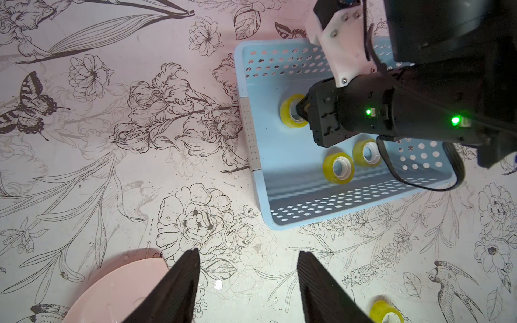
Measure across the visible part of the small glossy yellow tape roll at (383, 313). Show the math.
True span ≈ 4.3 cm
Edge pixels: (370, 311), (399, 311)
Apparent span = 399 - 370 = 29 px
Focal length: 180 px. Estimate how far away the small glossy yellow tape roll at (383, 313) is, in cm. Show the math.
Depth = focal length · true span / apparent span = 180 · 4.3 / 29 = 26.7 cm
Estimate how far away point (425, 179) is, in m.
0.269
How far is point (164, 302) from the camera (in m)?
0.062
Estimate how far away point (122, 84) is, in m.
0.262
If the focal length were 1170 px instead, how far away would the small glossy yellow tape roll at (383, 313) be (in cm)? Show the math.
Depth = focal length · true span / apparent span = 1170 · 4.3 / 29 = 173.5 cm
